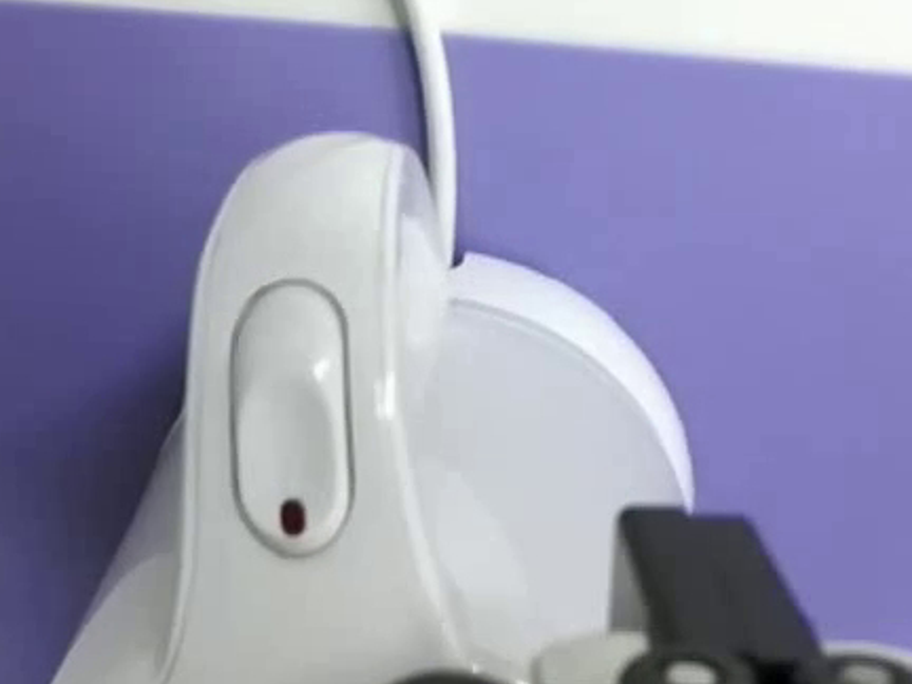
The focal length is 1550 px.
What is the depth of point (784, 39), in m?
0.352
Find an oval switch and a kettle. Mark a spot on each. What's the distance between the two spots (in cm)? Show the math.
Oval switch: pixel (290, 404), depth ≈ 21.7 cm
Kettle: pixel (277, 640), depth ≈ 22.3 cm
Gap in the image plane ≈ 3.4 cm
Depth gap = 22.3 − 21.7 = 0.6 cm
Straight-line distance = √(gap in the image plane² + depth gap²) = √(3.4² + 0.6²) = 3.5 cm
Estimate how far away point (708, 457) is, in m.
0.401
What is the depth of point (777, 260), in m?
0.375
